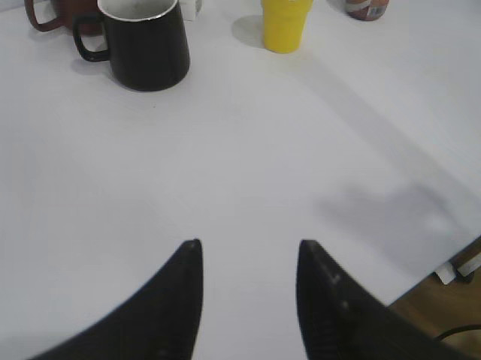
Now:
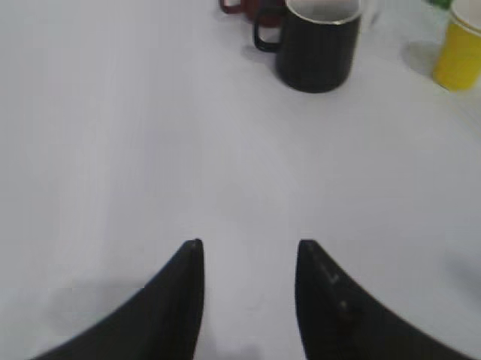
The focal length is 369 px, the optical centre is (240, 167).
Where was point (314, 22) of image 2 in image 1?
[135, 21]
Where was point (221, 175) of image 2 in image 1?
[87, 205]
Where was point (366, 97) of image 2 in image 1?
[212, 81]
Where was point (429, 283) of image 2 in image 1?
[311, 234]
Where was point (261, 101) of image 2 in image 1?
[110, 113]
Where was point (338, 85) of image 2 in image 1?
[183, 76]
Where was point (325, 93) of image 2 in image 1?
[172, 88]
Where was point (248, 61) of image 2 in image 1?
[83, 75]
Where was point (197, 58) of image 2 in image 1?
[22, 86]
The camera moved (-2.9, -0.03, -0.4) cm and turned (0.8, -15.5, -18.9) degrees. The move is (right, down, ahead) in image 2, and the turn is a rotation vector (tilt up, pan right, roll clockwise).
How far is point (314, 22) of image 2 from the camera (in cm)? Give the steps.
Same point in image 1: (135, 21)
Lens distortion: small
With the camera's turn undone = (135, 21) rotated by (-0.8, 15.5, 18.9) degrees = (286, 21)
Parallax in x = 286 - 314 = -28 px
Pixels from centre = 286 - 240 = 46 px
Depth = (focal length * move right - pixels from centre * move ahead) / parallax = (369 * (-2.9) - 46 * (-0.4)) / (-28) = (-1070.1 - (-18.4)) / (-28) = -1051.7 / (-28) = 37.6 cm
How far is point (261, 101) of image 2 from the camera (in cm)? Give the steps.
Same point in image 1: (110, 113)
Lens distortion: small
With the camera's turn undone = (110, 113) rotated by (-0.8, 15.5, 18.9) degrees = (235, 99)
Parallax in x = 235 - 261 = -26 px
Pixels from centre = 235 - 240 = -5 px
Depth = (focal length * move right - pixels from centre * move ahead) / parallax = (369 * (-2.9) - (-5) * (-0.4)) / (-26) = (-1070.1 - 2) / (-26) = -1072.1 / (-26) = 41.2 cm
